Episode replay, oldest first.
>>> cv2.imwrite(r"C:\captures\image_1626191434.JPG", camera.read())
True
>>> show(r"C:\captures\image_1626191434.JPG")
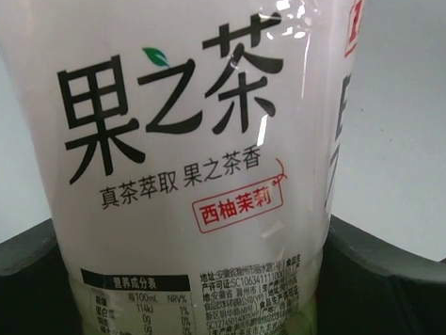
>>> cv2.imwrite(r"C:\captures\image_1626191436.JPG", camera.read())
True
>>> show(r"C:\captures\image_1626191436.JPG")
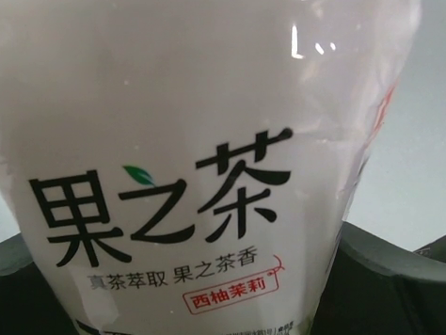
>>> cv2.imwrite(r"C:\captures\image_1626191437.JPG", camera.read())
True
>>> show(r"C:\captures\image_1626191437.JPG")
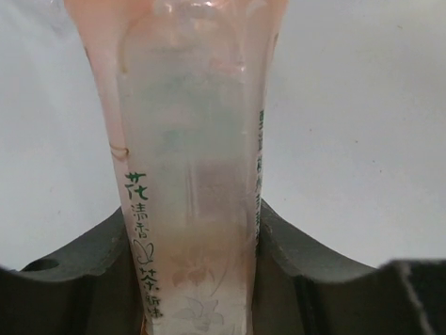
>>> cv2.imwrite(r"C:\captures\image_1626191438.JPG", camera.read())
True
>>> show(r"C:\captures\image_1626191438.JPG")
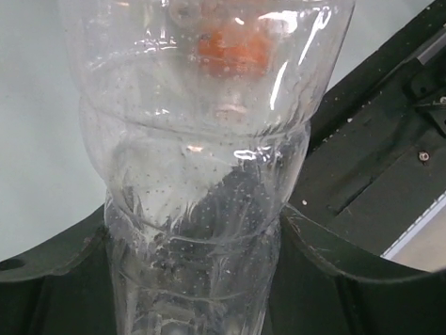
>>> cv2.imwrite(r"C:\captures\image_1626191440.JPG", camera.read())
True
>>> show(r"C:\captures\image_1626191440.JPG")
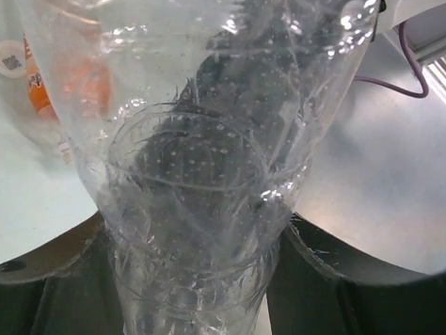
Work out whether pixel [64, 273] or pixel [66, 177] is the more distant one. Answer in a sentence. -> I'd go with pixel [66, 177].
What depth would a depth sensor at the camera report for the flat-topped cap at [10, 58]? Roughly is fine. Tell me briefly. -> About 30 cm.
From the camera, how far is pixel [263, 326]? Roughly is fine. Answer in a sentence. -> It's about 38 cm away.
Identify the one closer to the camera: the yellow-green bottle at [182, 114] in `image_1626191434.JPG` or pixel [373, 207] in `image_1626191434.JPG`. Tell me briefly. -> Should be the yellow-green bottle at [182, 114] in `image_1626191434.JPG`.
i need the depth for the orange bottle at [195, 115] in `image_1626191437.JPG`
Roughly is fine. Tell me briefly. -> 8 cm, roughly.
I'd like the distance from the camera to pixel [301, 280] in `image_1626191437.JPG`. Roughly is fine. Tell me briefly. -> Depth: 6 cm.
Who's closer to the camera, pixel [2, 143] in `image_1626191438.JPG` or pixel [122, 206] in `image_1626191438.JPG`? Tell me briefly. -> Should be pixel [122, 206] in `image_1626191438.JPG`.
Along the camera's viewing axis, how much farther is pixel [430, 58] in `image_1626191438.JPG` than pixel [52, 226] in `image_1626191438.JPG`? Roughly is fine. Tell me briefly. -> 8 cm, approximately.
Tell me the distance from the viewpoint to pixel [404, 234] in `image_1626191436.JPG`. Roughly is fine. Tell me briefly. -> Estimated at 31 cm.
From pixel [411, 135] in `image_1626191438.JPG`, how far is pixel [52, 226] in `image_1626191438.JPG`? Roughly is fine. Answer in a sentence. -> It's about 34 cm.
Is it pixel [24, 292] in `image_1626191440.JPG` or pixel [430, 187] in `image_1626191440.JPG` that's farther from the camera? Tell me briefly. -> Pixel [430, 187] in `image_1626191440.JPG`, by depth.
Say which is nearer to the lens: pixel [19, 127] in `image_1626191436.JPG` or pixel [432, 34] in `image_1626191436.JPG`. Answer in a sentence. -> The closer one is pixel [19, 127] in `image_1626191436.JPG`.
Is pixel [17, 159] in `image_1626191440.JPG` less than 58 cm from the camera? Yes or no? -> yes
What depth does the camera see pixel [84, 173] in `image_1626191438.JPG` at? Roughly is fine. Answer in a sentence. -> The camera is 31 cm from pixel [84, 173] in `image_1626191438.JPG`.
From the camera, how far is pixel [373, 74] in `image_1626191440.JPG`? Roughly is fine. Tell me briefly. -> Close to 60 cm.
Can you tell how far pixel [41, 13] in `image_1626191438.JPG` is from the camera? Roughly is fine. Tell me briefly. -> 30 cm.
